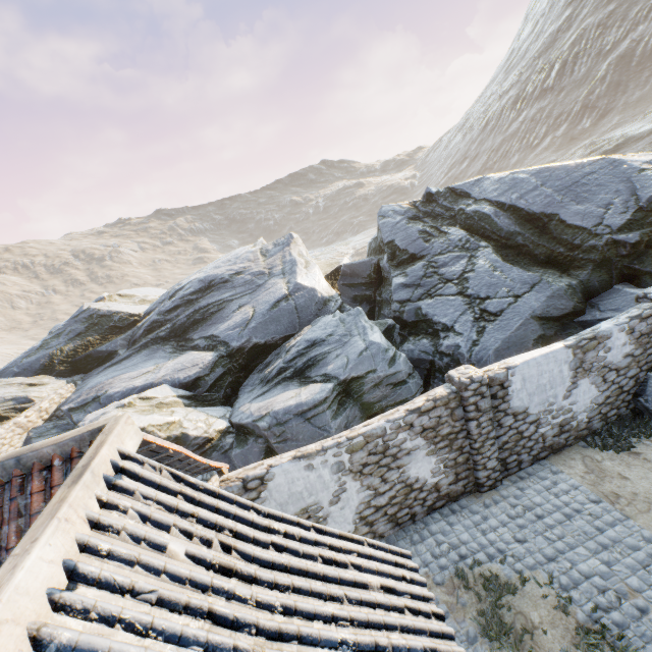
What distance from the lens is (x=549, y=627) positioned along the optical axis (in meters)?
5.56

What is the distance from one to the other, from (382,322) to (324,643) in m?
12.3

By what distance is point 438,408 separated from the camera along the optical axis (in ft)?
24.2

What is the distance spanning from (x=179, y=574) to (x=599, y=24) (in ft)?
323

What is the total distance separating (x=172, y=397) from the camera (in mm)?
12750

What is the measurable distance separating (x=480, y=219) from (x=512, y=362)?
868 centimetres

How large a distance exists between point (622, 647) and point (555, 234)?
1168cm

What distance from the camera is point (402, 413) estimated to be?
7.29 metres

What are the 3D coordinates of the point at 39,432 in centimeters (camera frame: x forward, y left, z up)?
(1543, 1357, -504)

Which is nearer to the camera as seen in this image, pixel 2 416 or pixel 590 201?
pixel 590 201

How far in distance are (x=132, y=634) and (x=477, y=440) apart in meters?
7.51

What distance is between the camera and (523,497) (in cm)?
783

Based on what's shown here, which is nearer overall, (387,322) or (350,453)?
(350,453)

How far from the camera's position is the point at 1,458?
3330 millimetres

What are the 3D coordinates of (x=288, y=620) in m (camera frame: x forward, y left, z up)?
(2.72, 0.31, -2.46)

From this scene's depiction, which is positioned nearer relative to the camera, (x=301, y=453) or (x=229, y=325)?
(x=301, y=453)

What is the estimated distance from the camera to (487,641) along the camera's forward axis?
221 inches

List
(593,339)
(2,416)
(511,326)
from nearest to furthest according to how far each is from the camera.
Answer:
(593,339), (511,326), (2,416)

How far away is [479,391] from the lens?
7.41 m

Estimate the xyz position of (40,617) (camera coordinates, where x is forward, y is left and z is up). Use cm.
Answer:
(179, 157, -160)

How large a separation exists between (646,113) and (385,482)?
63509mm

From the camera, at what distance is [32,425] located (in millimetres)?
15516

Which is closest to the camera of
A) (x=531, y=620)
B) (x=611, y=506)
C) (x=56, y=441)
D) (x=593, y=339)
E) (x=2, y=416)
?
(x=56, y=441)
